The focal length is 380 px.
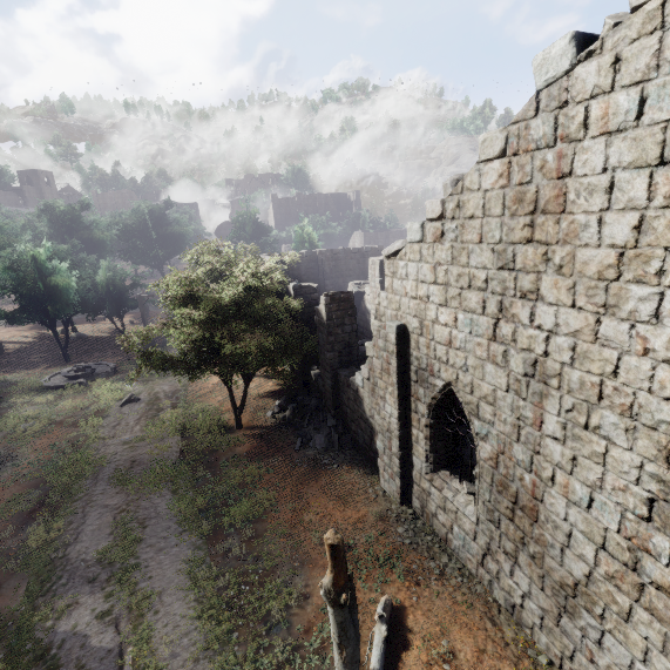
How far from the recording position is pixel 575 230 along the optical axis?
537 cm

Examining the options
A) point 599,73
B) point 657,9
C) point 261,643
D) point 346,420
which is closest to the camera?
point 657,9

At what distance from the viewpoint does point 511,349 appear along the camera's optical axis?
6976mm

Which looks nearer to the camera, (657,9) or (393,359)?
(657,9)

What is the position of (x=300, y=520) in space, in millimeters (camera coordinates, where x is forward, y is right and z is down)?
(11646, -1011, 5702)

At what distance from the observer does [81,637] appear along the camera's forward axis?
28.9ft

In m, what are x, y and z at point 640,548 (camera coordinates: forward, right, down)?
(5.31, 4.46, 3.11)

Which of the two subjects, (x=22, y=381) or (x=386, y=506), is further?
(x=22, y=381)

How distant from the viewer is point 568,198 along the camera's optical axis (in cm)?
538

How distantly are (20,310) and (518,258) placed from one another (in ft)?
108

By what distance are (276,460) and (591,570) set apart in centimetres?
1104

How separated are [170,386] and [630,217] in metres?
24.0

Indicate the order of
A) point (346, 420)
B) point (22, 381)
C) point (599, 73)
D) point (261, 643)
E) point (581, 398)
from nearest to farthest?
point (599, 73) → point (581, 398) → point (261, 643) → point (346, 420) → point (22, 381)

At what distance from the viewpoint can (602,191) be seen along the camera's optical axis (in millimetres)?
4920

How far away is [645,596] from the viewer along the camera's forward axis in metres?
5.34

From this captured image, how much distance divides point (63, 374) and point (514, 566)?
27.9 meters

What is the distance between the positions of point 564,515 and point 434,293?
5.05 m

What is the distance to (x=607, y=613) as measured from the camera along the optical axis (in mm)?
5982

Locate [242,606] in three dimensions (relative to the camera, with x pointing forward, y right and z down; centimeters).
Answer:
(912, -219, 648)

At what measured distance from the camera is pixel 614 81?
178 inches

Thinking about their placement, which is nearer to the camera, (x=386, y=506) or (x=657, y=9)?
(x=657, y=9)

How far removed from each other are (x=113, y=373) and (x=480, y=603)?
86.6ft

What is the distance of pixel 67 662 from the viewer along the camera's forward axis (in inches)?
327
